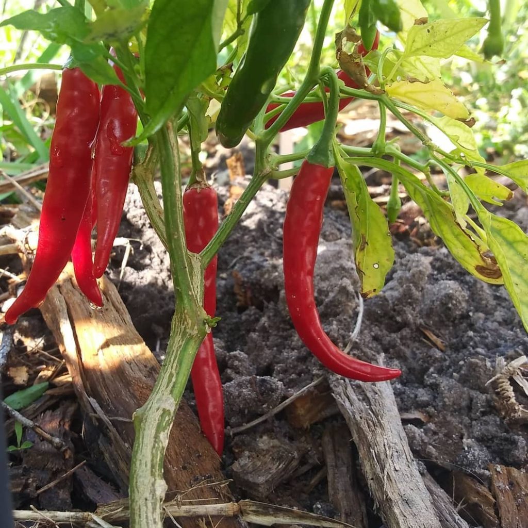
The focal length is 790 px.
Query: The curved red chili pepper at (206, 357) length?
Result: 10.9 centimetres
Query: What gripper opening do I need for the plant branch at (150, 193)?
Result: 0.6 centimetres
